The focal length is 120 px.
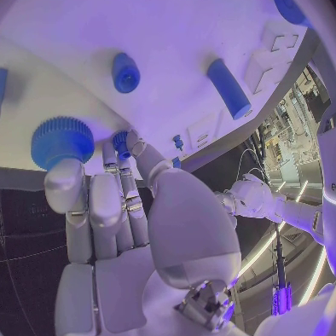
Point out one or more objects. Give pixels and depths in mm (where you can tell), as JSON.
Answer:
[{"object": "small blue peg", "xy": [122, 141], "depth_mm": 116}, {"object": "blue gear", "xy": [62, 141]}, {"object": "cylinder", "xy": [228, 86], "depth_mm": 72}]

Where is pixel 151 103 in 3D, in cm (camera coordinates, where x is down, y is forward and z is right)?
(-4.3, 9.1, -1.3)

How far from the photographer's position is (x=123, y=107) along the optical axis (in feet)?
0.256

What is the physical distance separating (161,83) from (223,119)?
0.562 ft

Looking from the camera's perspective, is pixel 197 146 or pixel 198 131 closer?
pixel 198 131

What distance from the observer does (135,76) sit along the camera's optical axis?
4.6 cm

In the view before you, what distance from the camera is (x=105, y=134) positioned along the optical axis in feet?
0.350

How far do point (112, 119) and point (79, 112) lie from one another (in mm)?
32

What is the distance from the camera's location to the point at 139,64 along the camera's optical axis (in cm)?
5.6

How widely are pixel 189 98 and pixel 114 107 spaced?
70 millimetres

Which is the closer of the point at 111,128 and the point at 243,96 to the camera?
the point at 243,96

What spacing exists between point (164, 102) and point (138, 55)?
0.157ft

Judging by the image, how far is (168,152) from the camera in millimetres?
235

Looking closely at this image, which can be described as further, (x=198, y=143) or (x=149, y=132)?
(x=198, y=143)

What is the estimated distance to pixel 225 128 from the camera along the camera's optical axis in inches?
10.04

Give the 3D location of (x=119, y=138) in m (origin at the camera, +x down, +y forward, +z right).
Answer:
(-0.026, 0.115, -0.052)

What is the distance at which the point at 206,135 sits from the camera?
0.225m

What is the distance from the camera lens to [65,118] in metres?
0.063
